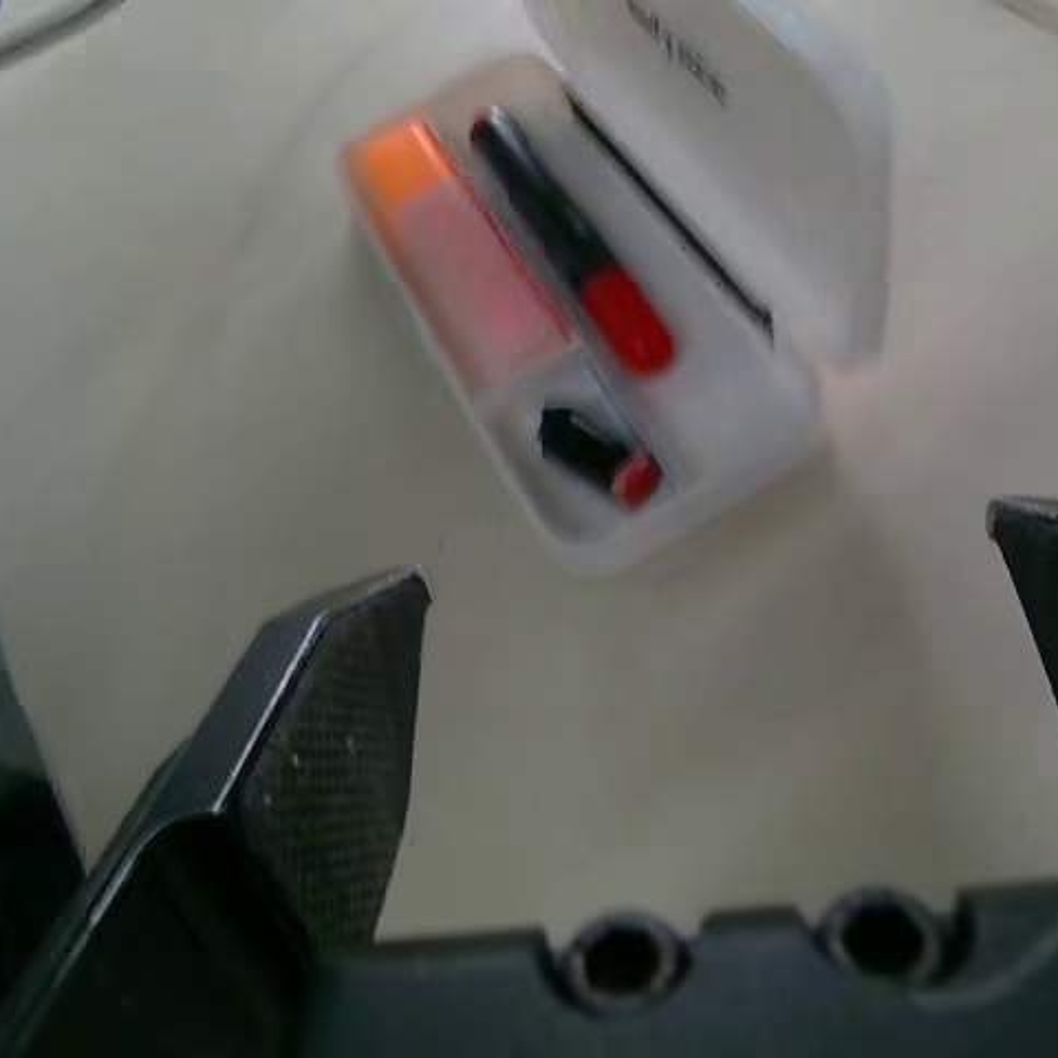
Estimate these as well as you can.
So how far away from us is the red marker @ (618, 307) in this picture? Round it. 25 centimetres.
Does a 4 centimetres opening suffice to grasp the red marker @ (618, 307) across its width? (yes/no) Yes.
